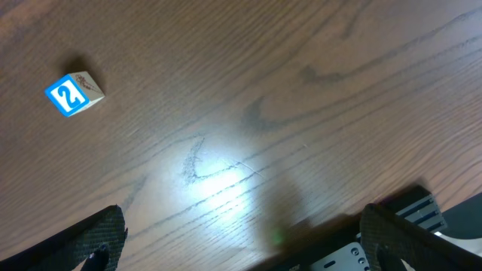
Tell me the sideways offset of the block near x=74, y=93 relative to the end effector.
A) right by 149 millimetres B) left by 149 millimetres
-> B)
Quick one: in the hand's frame, is the block near x=74, y=93 up or down from the tool line, and how far?
-> up by 14 millimetres
What's the forward offset of the block near x=74, y=93 from the fingertips along the tool axis?
A) 224 millimetres B) 562 millimetres C) 354 millimetres D) 141 millimetres
-> D)
